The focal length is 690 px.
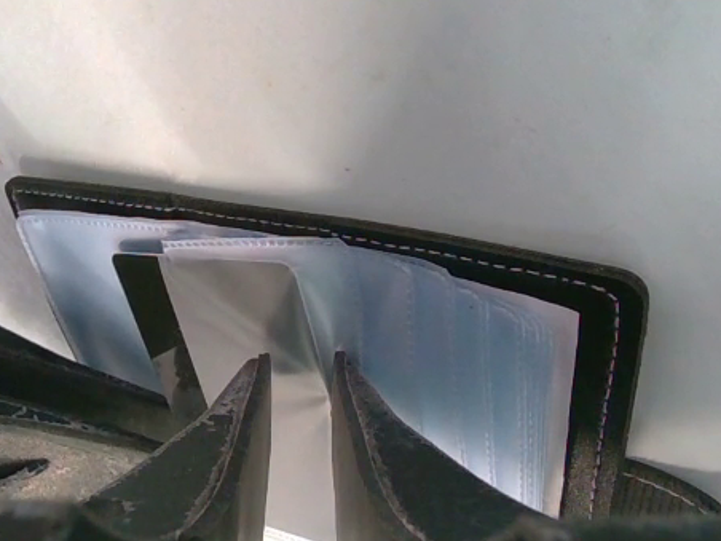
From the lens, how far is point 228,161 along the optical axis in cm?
14.2

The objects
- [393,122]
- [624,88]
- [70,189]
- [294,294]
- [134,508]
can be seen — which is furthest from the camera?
[70,189]

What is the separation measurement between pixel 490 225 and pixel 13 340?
13.3 cm

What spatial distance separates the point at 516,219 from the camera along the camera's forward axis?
0.380 ft

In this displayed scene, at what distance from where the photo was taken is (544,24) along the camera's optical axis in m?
0.099

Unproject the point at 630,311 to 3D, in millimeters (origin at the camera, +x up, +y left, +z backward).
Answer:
(-7, -42, -112)

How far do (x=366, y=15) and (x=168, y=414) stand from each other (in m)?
0.124

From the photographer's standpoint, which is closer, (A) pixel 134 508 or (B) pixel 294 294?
(A) pixel 134 508

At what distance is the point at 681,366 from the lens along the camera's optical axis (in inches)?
4.49

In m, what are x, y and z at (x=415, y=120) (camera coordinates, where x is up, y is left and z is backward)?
(0.025, -0.009, -0.116)

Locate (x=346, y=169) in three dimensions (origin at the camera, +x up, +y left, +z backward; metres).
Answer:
(0.018, 0.003, -0.128)

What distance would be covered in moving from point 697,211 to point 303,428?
0.100 metres

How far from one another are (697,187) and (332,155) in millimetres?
60

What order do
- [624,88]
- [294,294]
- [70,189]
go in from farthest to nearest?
[70,189] → [294,294] → [624,88]

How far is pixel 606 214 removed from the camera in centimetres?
10.8

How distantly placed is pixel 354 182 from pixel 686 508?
0.083 metres

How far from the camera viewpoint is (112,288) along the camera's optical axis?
0.566 feet

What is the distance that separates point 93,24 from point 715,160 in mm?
119

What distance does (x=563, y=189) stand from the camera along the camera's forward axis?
0.358ft

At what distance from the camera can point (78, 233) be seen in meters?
0.169

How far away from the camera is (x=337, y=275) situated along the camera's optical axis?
0.136 m

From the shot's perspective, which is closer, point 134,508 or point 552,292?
point 134,508
